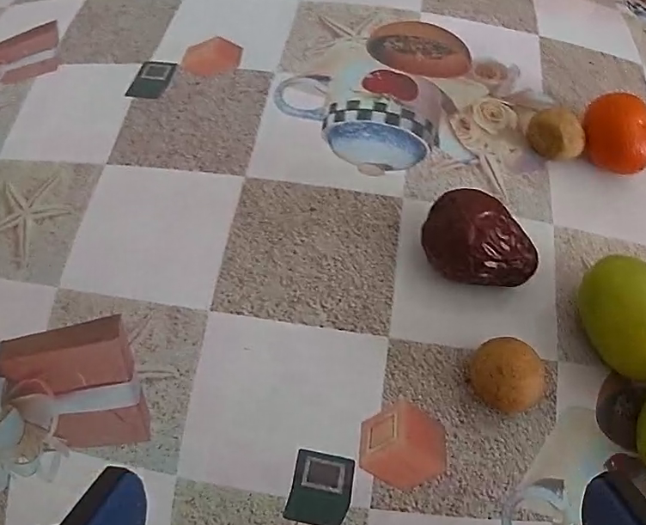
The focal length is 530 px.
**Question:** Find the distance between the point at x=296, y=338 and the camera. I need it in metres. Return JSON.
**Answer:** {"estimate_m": 0.184}

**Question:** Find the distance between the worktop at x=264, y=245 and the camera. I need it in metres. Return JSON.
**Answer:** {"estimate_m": 0.201}

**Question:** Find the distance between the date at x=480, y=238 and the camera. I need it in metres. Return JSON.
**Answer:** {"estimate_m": 0.172}

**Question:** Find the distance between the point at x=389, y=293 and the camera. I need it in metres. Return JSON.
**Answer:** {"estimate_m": 0.193}

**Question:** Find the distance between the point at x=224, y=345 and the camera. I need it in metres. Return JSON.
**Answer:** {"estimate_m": 0.183}

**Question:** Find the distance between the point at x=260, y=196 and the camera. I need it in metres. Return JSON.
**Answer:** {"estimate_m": 0.211}

